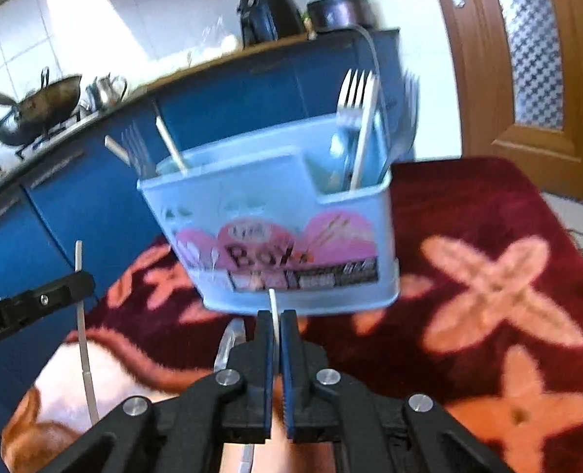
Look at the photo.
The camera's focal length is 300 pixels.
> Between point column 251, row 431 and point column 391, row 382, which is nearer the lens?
Point column 251, row 431
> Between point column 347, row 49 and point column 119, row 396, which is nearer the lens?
Point column 119, row 396
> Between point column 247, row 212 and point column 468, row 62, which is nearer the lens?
Point column 247, row 212
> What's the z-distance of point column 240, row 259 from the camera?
23.0 cm
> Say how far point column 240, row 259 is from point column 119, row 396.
16.5 cm
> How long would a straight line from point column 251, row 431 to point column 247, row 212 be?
15.3 cm
